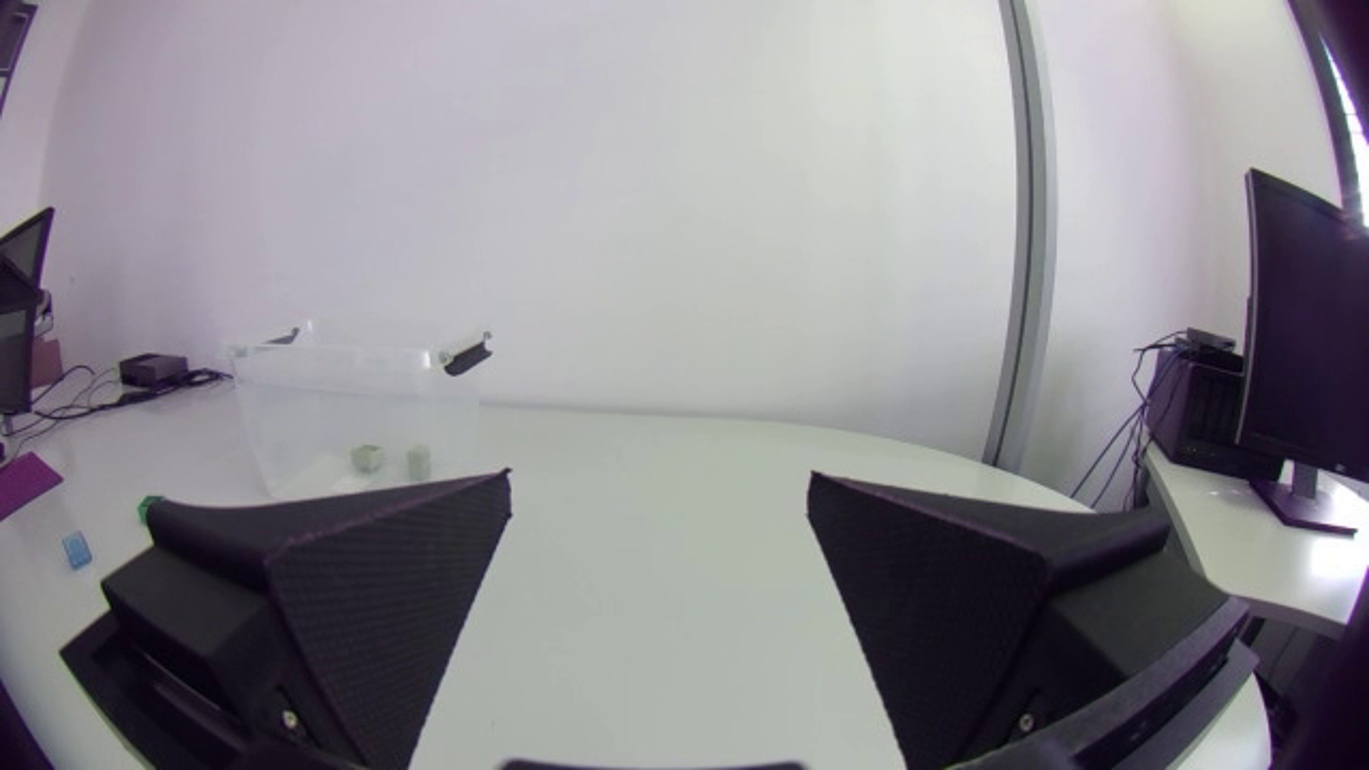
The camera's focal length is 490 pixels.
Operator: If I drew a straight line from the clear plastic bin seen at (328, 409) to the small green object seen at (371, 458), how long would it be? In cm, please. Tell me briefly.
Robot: ~6.6 centimeters
